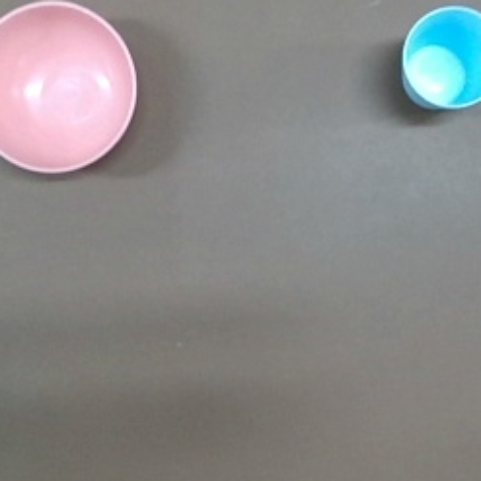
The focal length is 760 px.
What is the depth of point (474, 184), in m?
0.65
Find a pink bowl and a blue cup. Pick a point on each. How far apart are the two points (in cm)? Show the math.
Pink bowl: at (51, 78), depth ≈ 62.9 cm
Blue cup: at (452, 45), depth ≈ 63.1 cm
Difference in the image plane ≈ 33.7 cm
Depth difference = 63.1 - 62.9 = 0.2 cm
Distance = sqrt(difference in the image plane^2 + depth difference^2) = sqrt(33.7^2 + 0.2^2) = 33.7 cm
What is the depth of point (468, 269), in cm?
64.9
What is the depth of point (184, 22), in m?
0.65
